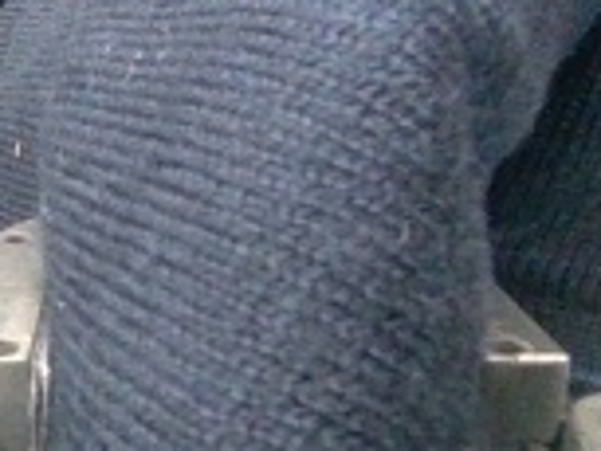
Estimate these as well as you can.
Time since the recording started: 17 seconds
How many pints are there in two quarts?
There are four pints in two quarts.

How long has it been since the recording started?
17 seconds

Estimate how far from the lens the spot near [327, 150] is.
6.7 centimeters.

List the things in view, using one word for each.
Knitwear, metal

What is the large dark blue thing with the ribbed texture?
It is a piece of knitted fabric, like part of a sweater.

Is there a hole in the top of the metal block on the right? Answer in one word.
Yes

